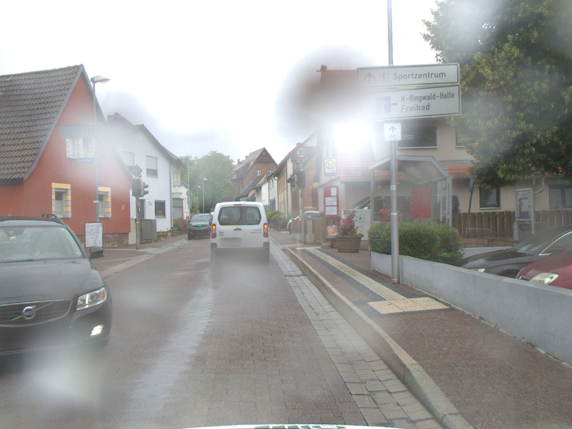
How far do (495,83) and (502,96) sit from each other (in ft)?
1.47

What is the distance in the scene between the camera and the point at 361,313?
767cm

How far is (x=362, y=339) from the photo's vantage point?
693 cm

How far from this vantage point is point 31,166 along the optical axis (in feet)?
74.3

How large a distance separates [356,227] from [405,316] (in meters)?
13.8

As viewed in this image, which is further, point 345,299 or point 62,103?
point 62,103

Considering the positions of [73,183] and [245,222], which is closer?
[245,222]

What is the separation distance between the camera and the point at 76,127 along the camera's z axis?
21442 millimetres

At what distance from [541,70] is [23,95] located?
2190 cm

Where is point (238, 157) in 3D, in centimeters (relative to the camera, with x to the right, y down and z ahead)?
(-137, -156, 1658)

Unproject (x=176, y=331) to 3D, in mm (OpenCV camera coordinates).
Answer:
(-1406, 1429, 7393)

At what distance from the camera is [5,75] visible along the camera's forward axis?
89.5 ft

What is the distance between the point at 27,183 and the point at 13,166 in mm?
1019

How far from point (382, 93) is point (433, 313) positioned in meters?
4.32

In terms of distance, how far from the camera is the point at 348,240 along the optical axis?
1795 cm

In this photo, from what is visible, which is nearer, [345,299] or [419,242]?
[345,299]

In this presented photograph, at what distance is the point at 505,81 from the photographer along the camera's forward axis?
13141mm

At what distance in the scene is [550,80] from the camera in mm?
13315

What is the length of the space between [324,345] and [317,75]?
502 cm

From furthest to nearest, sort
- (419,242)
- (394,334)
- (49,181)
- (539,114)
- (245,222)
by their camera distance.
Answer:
1. (49,181)
2. (245,222)
3. (539,114)
4. (419,242)
5. (394,334)

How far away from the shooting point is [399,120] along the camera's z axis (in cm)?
1204

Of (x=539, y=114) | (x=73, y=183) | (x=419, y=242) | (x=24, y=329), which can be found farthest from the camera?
(x=73, y=183)

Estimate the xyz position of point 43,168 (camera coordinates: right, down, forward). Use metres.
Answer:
(-9.98, -1.82, 23.51)
